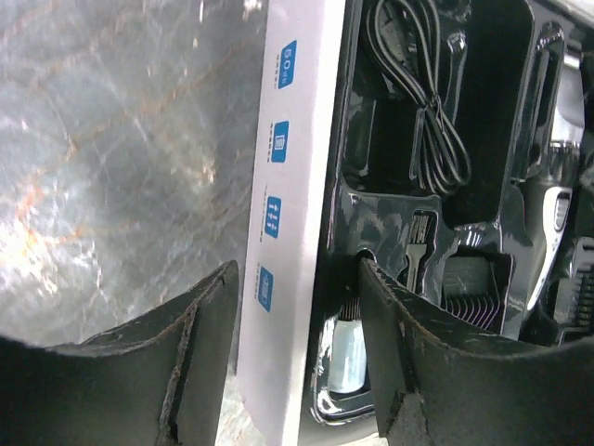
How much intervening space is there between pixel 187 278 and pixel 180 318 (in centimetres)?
8.1

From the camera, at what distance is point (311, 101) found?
12.1 cm

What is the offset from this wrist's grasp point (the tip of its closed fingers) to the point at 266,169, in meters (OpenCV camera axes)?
(-0.013, -0.041, 0.003)

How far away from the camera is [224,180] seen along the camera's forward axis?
0.166 m

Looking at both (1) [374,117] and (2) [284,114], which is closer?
(2) [284,114]

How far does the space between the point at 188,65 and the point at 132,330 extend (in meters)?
0.115

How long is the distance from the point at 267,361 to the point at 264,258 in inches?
1.64

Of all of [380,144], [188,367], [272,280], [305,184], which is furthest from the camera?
[380,144]

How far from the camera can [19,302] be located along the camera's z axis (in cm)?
13.7

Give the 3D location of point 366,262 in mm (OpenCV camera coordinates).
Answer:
(24, 14, 136)

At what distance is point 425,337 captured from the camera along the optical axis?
74mm

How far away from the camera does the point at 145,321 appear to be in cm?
8.6

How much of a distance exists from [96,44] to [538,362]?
0.164 m

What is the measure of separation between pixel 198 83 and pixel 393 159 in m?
0.091

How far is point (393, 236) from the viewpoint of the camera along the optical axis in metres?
0.149

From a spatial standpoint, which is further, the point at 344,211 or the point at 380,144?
the point at 380,144

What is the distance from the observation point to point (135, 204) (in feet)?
0.494

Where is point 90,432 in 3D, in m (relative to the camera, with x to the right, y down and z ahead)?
(-0.030, 0.029, 0.051)

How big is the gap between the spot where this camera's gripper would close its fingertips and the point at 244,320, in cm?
4.5

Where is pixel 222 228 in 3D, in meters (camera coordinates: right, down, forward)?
(-0.037, 0.002, 0.169)

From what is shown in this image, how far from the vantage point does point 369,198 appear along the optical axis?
5.42 inches

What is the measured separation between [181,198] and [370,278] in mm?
89

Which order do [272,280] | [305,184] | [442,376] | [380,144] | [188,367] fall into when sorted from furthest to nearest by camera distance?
[380,144] > [272,280] > [305,184] > [188,367] > [442,376]

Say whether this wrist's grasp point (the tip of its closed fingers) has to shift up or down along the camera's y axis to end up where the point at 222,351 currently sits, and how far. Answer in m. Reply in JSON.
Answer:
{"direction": "down", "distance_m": 0.022}

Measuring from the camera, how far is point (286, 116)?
0.449 ft

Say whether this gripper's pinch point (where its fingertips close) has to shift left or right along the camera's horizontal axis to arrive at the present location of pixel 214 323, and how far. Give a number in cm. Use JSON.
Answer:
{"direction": "left", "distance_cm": 2.4}

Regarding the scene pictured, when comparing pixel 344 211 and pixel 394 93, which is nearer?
pixel 344 211
